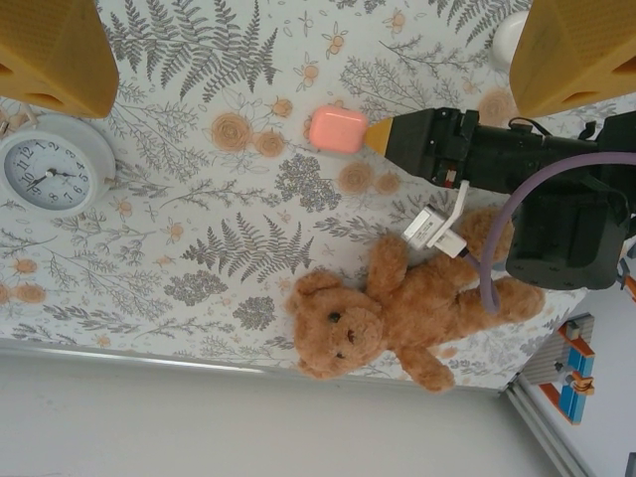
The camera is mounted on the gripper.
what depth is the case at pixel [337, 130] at 0.395 m
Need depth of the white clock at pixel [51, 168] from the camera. 0.343 m
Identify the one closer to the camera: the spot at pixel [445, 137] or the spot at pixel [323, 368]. the spot at pixel [445, 137]
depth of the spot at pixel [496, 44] 0.390 m
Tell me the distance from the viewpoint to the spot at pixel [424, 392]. 0.766 m
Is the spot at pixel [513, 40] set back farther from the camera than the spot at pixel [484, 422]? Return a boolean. false
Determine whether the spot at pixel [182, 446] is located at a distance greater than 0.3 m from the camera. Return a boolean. true
